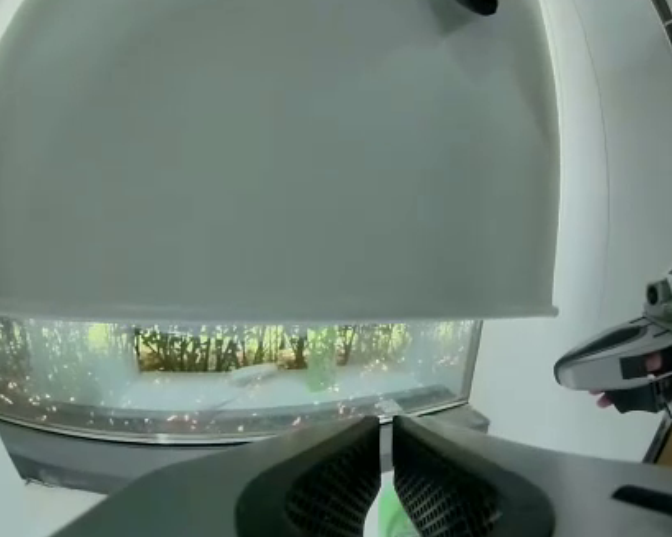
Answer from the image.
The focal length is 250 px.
The distance from the camera to the point at (324, 409) is 0.420 meters.
The camera is separated from the lowered blind at (243, 127) by 0.192 meters.
Along the camera's viewing axis, the point at (296, 109) is 0.199 meters out.
Relative to the camera, the point at (258, 194) sits at a depth of 0.198 meters.
Going straight from the point at (296, 109) to the lowered blind at (243, 127) covers 0.045 meters.
The photo places the point at (460, 201) at a depth of 0.236 meters.
The distance from the camera to the point at (593, 140) is 0.243 meters.
